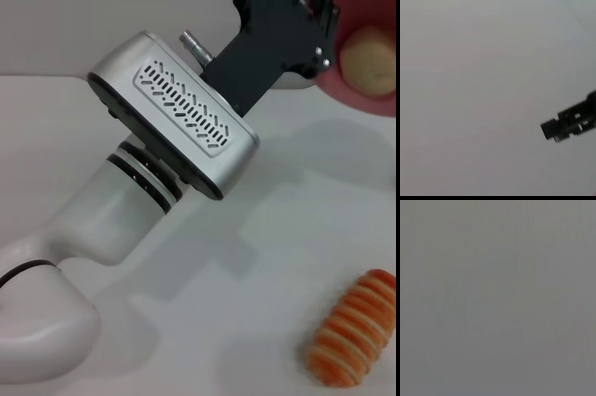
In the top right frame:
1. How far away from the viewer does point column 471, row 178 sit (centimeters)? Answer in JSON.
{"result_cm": 61.8}
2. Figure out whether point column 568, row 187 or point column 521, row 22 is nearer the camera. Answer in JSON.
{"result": "point column 568, row 187"}
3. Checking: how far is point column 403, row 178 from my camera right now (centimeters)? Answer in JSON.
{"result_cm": 61.0}
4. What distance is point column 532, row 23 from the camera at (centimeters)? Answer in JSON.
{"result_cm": 75.0}
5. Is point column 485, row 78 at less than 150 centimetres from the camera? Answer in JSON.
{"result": true}
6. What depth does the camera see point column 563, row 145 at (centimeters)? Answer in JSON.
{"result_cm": 65.3}
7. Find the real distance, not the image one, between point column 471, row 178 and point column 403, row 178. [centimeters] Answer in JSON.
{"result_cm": 12.5}
